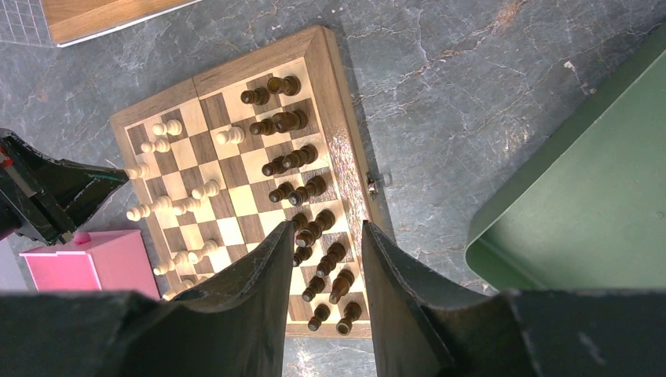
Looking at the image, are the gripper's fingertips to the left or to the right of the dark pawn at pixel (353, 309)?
Left.

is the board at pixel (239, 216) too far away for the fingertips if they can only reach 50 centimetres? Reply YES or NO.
NO.

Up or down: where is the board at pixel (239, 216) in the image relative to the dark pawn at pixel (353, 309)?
Up.

